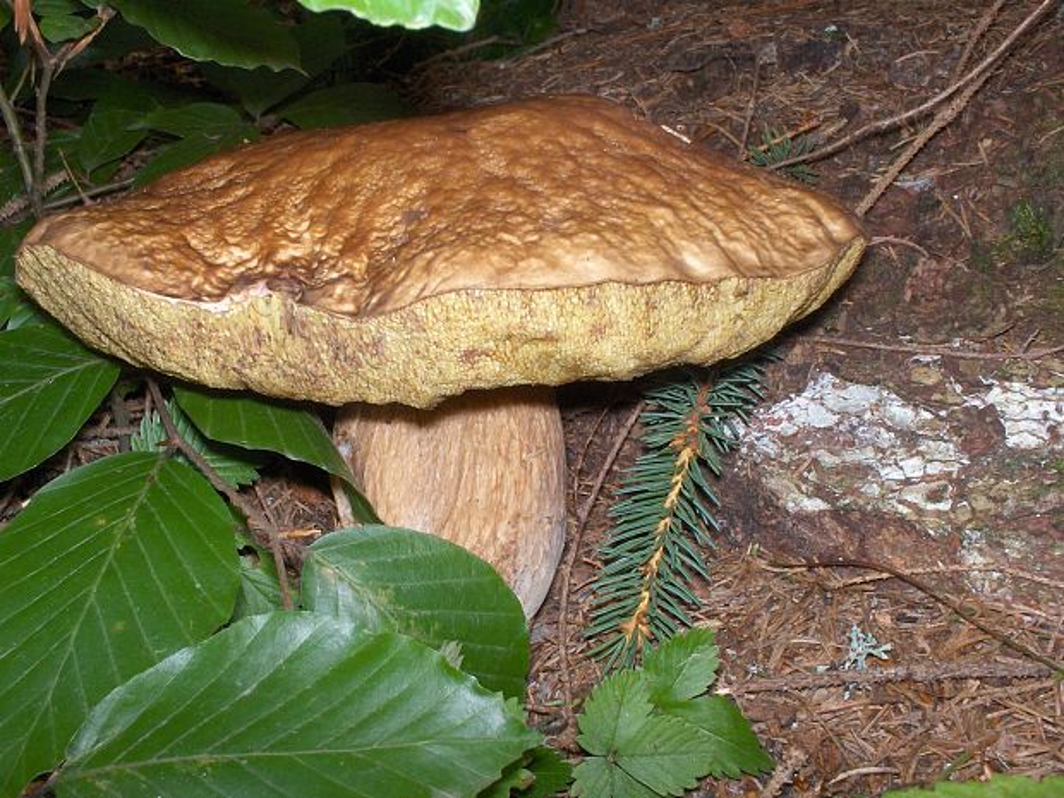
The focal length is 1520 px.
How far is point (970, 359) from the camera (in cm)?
47.9
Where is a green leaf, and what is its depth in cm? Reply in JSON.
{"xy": [423, 598], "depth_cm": 41.2}
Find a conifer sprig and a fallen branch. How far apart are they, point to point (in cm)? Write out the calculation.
Conifer sprig: pixel (668, 510), depth: about 46.1 cm
Fallen branch: pixel (572, 560), depth: about 49.3 cm
Difference across the image: about 3.4 cm
Depth difference = 49.3 - 46.1 = 3.2 cm
Distance = sqrt(difference across the image^2 + depth difference^2) = sqrt(3.4^2 + 3.2^2) = 4.7 cm
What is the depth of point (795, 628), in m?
0.458
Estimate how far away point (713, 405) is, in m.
0.476
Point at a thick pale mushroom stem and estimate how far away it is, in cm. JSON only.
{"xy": [471, 476], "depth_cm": 46.4}
